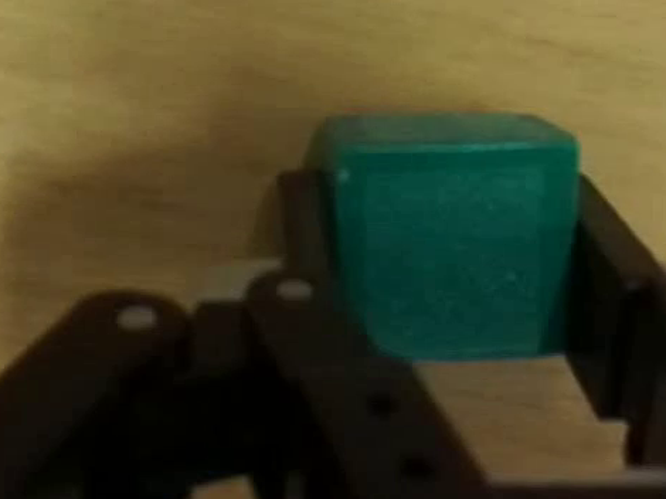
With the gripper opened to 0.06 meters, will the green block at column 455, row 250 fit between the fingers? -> yep
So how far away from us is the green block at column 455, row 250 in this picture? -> about 0.147 meters
